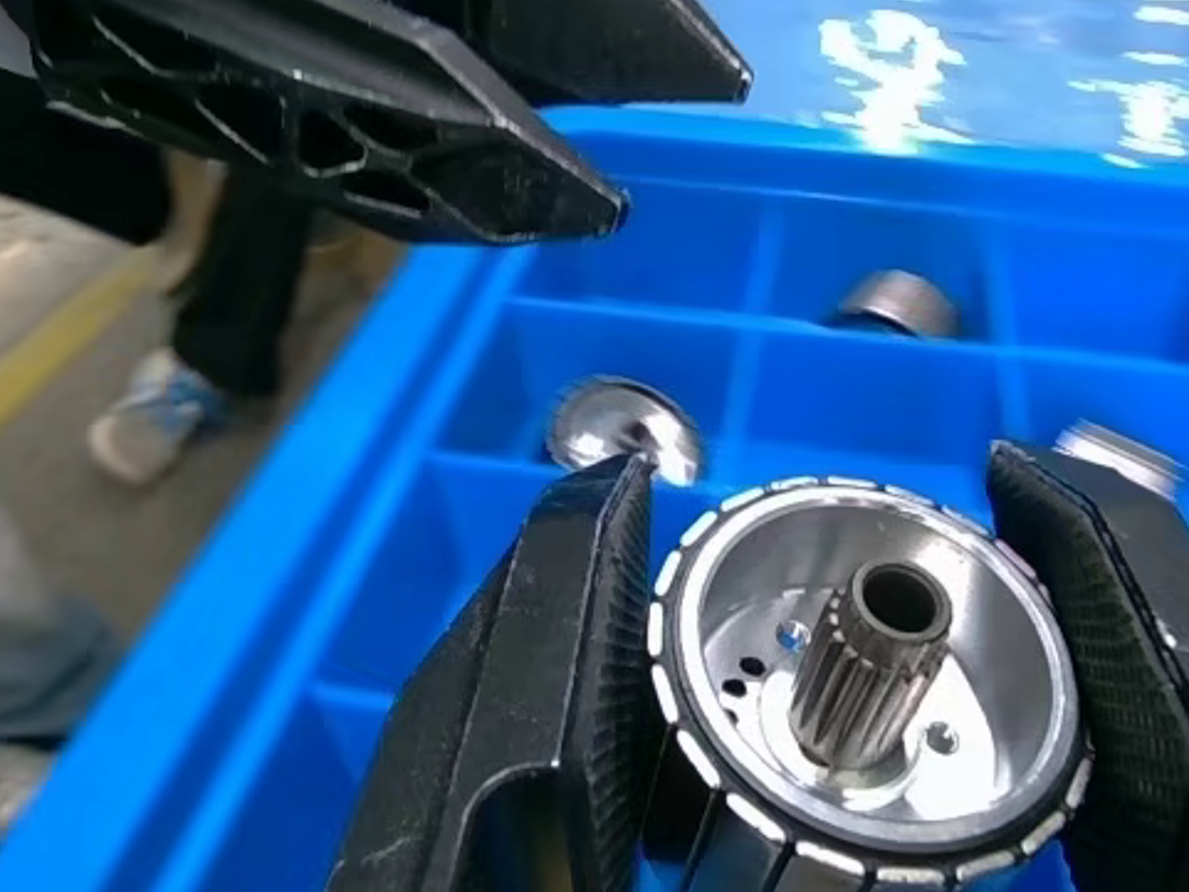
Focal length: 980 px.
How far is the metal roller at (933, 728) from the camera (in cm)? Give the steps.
True span: about 3.1 cm
Edge pixels: (669, 725), (1082, 730)
Span in the image = sqrt((1082 - 669)^2 + (730 - 725)^2) = 413 px
Distance = focal length * true span / span in the image = 980 * 3.1 / 413 = 7.4 cm
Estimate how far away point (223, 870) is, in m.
0.123
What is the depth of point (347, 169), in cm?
11.2
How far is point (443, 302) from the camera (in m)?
0.199
